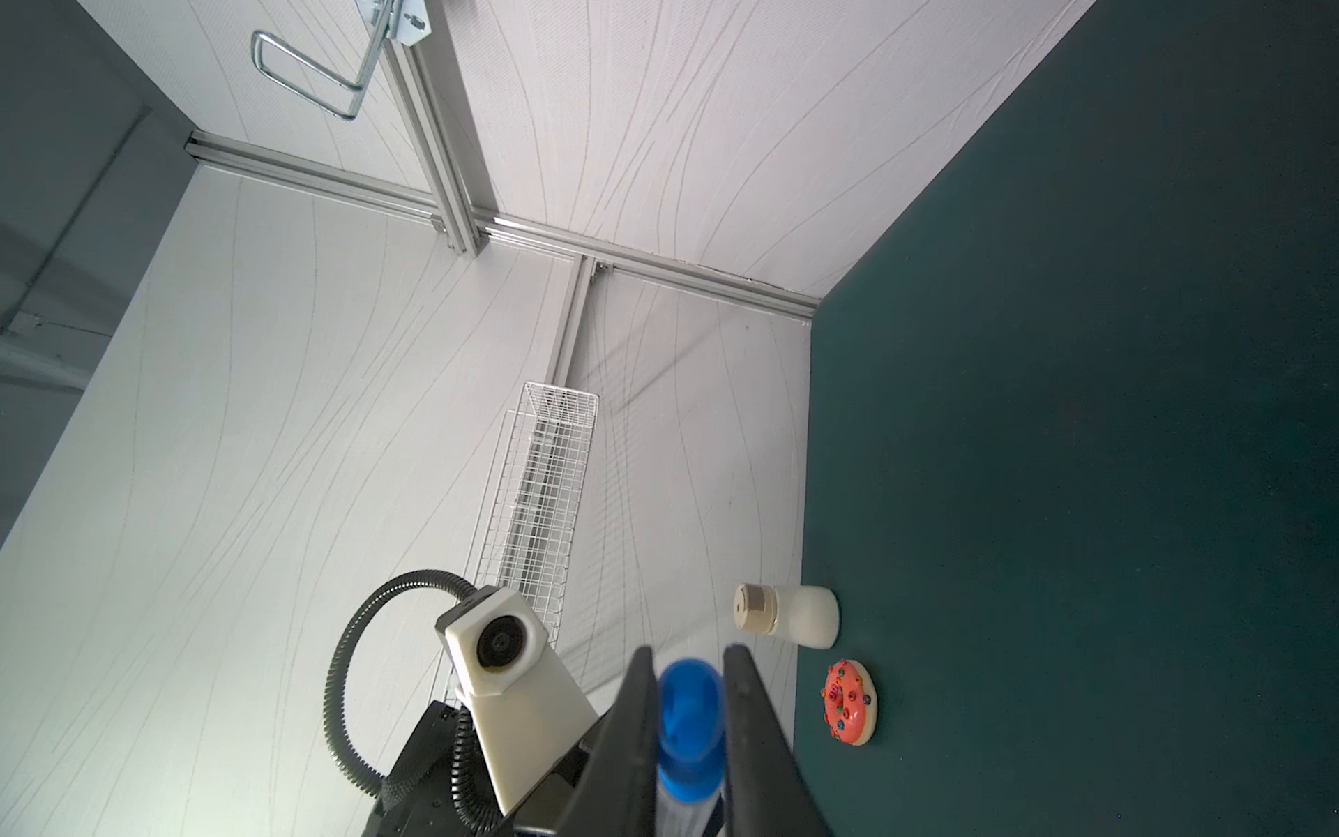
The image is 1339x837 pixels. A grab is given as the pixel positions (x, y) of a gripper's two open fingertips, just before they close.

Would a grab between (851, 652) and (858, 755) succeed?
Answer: Yes

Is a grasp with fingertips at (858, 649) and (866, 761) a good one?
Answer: Yes

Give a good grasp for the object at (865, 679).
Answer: [[855, 650], [861, 758]]

